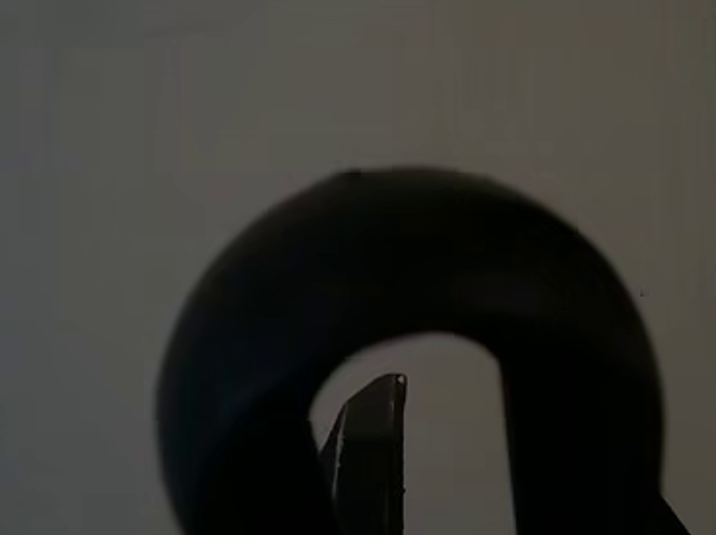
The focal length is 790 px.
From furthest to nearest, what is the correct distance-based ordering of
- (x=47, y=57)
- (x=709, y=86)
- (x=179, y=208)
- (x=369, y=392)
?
(x=709, y=86) → (x=179, y=208) → (x=47, y=57) → (x=369, y=392)

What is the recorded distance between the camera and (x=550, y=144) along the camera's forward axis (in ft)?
1.192

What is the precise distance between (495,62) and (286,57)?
93mm

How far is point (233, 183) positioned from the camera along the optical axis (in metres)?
0.313

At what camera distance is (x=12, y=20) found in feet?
0.836

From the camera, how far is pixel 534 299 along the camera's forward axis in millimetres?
58

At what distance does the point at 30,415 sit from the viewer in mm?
330

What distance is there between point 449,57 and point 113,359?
0.615 ft

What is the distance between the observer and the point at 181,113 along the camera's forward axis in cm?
29.1

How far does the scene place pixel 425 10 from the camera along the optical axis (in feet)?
1.008

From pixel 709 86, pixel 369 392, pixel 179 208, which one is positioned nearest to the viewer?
pixel 369 392

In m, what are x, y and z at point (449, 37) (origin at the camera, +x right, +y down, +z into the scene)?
(0.037, -0.094, 0.317)

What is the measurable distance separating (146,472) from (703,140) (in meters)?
0.322

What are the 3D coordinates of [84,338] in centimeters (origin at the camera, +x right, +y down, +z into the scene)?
(-11.0, 2.8, 32.2)

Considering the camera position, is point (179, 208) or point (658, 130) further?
point (658, 130)

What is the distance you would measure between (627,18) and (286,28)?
15.9 centimetres

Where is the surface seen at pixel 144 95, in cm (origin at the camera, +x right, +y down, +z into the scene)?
(-7.6, -6.2, 28.3)

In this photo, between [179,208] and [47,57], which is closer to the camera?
[47,57]

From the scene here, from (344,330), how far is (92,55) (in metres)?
0.247

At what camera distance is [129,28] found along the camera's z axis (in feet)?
0.885

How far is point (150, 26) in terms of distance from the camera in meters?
0.272

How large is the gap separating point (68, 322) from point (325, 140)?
12.5 centimetres
